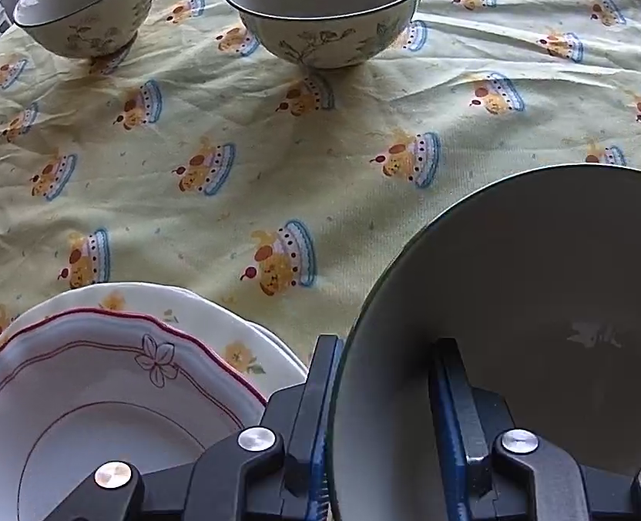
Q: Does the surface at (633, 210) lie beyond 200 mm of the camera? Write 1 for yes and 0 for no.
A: 0
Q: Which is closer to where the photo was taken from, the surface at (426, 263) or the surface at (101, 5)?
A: surface at (426, 263)
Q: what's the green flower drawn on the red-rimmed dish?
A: The flower is reddish, not green.
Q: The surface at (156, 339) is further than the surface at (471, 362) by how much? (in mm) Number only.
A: 50
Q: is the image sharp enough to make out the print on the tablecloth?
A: Yes, the printed figures are clear enough to make out, though the image is a little soft.
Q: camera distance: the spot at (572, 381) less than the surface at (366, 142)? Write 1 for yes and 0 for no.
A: 1
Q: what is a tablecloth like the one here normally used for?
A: It covers a table to protect and decorate it.
